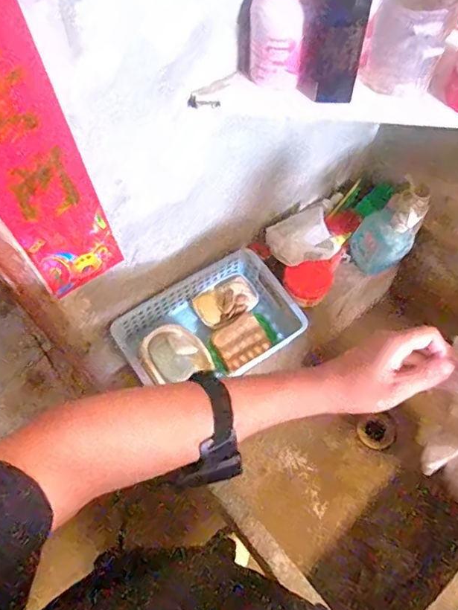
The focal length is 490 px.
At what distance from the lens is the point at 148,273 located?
727mm

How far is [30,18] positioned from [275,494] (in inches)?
30.68

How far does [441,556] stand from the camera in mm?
716

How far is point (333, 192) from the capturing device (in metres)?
0.928

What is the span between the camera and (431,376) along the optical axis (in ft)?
1.524

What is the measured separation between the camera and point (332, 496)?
871 millimetres

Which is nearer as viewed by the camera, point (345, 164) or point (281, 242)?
point (281, 242)

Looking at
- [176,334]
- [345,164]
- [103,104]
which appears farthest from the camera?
[345,164]

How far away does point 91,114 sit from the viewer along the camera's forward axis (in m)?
0.470

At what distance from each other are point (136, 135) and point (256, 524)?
1.797ft

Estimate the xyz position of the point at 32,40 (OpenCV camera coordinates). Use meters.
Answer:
(-0.153, -0.207, 0.385)

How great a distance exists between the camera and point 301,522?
84.4 cm

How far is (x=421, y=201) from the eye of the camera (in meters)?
0.739

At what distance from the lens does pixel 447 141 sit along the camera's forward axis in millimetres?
789

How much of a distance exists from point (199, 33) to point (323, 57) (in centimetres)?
12.3

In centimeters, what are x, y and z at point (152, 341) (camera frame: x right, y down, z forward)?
(-12.0, 5.8, 78.0)

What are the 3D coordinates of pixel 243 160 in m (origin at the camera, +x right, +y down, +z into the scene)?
(0.020, -0.200, 0.679)

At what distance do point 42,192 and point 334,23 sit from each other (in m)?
0.324

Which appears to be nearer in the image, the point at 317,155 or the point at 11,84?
the point at 11,84

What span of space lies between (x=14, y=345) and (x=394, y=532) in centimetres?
65.8

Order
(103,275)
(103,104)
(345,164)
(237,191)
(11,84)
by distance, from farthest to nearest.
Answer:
(345,164), (237,191), (103,275), (103,104), (11,84)

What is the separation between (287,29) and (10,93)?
0.852 feet

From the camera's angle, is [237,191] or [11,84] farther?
[237,191]
